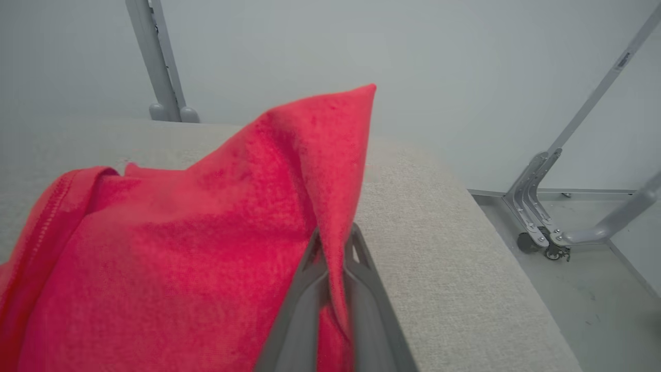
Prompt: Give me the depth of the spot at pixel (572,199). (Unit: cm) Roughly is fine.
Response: 92 cm

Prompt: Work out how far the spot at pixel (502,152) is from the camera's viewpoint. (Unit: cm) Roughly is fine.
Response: 73 cm

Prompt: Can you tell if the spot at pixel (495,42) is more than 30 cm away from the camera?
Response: Yes

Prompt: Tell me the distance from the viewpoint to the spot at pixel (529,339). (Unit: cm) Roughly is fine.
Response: 19 cm

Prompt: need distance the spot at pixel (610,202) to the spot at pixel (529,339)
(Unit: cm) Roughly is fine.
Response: 119 cm

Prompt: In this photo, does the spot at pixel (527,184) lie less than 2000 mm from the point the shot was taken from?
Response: Yes

